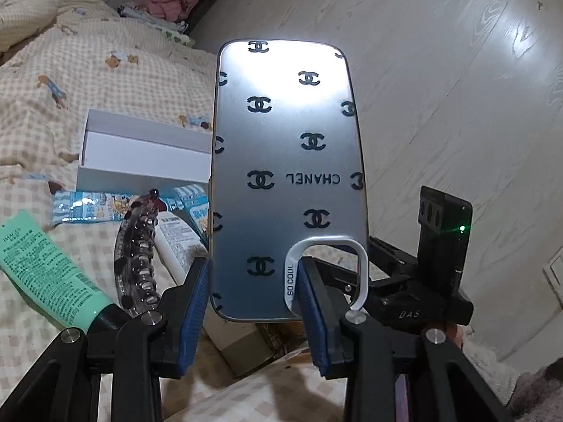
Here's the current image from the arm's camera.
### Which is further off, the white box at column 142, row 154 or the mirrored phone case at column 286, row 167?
the white box

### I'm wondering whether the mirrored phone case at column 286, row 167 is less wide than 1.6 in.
no

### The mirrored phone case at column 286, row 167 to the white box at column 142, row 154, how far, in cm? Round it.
32 cm

